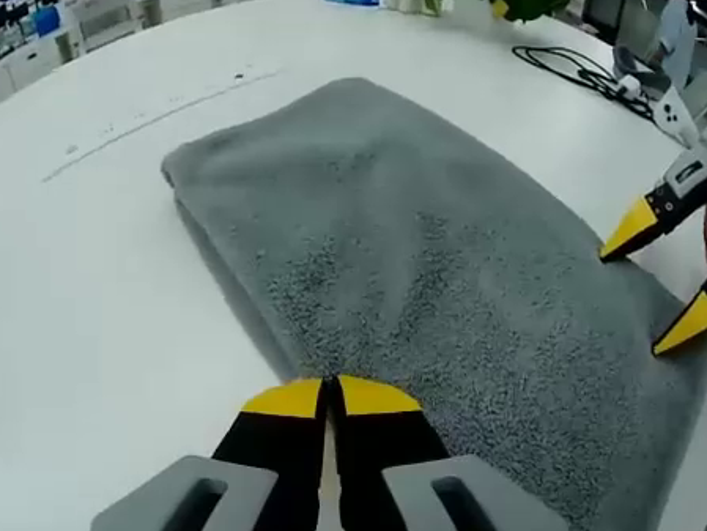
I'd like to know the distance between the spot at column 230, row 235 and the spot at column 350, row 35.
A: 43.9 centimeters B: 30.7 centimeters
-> A: 43.9 centimeters
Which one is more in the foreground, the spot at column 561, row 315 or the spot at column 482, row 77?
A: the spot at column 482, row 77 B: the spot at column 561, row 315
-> B: the spot at column 561, row 315
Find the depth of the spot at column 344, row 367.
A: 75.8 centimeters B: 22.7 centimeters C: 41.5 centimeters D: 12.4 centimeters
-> D: 12.4 centimeters
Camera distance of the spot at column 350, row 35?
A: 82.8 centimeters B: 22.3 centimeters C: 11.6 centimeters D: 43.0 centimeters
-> D: 43.0 centimeters
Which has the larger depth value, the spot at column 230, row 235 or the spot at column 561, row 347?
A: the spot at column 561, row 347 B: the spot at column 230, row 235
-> B: the spot at column 230, row 235
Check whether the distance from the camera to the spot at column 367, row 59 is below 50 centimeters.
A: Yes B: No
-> A: Yes
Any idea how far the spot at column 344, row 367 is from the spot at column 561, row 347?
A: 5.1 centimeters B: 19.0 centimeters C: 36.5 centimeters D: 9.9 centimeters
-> D: 9.9 centimeters
